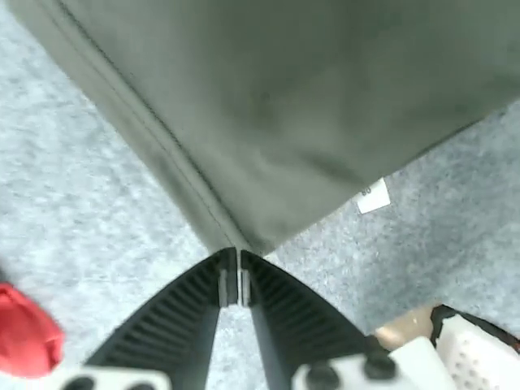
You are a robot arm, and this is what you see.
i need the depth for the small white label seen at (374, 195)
Estimated at 19.1 cm.

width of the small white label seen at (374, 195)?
1.7 cm, roughly.

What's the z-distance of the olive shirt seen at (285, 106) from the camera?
About 16.1 cm from the camera.

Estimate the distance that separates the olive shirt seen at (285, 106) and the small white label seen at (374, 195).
6.9 cm

